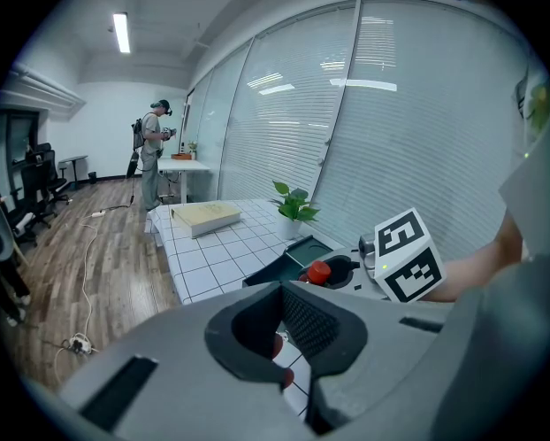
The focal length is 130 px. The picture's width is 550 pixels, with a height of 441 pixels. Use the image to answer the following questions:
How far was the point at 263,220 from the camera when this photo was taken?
60.7 cm

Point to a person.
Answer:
(154, 151)

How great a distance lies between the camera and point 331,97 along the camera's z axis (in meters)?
0.495

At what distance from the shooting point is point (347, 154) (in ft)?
1.721

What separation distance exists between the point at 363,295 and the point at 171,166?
1912mm

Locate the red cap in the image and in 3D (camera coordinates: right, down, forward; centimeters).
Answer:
(318, 272), at (6.0, 7.2, 17.4)

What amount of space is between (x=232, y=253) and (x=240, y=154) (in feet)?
3.197

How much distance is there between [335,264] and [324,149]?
57.9 centimetres

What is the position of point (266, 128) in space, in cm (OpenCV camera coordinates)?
(-6.1, -63.8, 81.9)

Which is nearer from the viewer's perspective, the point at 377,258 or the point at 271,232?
the point at 377,258

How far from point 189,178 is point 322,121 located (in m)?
2.512

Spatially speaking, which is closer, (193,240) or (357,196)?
(193,240)

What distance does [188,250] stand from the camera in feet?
1.094

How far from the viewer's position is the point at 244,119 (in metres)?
0.963

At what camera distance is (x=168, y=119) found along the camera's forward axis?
8.038 ft

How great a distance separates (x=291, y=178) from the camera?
2.470 feet

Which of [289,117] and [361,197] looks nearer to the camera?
[361,197]

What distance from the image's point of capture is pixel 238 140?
3.452ft

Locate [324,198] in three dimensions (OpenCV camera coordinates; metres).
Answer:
(0.248, -0.109, 0.645)

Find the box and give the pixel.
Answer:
(299,252)
